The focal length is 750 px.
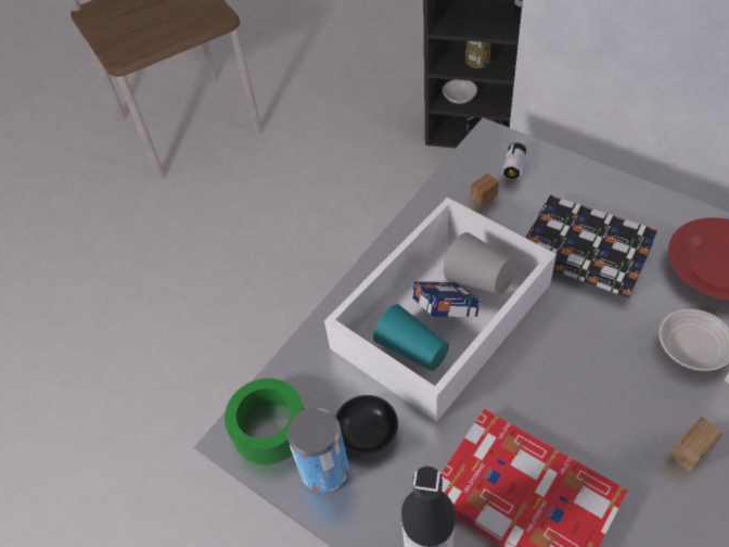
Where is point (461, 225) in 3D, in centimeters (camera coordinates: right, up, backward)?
(15.7, 7.8, -121.3)

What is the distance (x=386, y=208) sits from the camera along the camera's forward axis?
7.905ft

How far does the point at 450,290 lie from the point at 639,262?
11.81 inches

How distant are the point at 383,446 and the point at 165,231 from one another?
1.607m

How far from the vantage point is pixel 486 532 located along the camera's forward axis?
3.070 ft

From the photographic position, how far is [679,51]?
1.260 m

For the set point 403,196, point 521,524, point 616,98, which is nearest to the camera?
point 521,524

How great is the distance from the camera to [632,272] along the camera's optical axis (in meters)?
1.143

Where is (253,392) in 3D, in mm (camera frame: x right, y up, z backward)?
(-156, -167, -1047)

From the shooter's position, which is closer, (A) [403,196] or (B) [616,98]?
(B) [616,98]

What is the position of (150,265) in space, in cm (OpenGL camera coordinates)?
(-67.1, 2.6, -233.8)

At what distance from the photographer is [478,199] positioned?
4.217 ft

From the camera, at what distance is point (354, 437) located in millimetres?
1039

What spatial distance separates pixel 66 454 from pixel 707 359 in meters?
1.594

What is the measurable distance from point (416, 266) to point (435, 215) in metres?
0.091

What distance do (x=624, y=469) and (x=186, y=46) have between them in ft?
5.994

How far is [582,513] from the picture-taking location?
93.0cm

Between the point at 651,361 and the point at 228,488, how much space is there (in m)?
1.168

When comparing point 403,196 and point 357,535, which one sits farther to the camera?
point 403,196

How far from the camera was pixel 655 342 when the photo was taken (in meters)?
1.101

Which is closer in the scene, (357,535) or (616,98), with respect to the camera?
(357,535)

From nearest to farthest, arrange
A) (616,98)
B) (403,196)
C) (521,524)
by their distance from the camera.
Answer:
(521,524)
(616,98)
(403,196)

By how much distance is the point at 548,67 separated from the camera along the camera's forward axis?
144.4 centimetres
